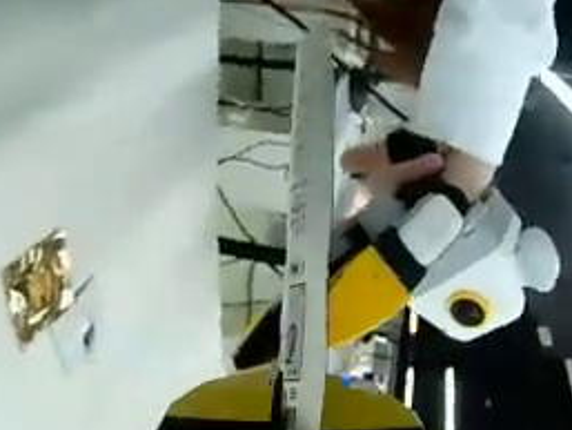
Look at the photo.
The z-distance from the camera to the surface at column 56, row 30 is 25.1 cm.
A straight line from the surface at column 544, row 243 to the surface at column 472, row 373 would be 527.3 cm long.
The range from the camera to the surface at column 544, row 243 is 24.9 cm.
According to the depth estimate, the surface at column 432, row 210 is 19.8 cm from the camera.
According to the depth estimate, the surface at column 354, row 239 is 21.2 cm from the camera.
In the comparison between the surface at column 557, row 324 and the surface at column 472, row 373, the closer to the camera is the surface at column 557, row 324.
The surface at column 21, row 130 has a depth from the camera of 24.2 cm.
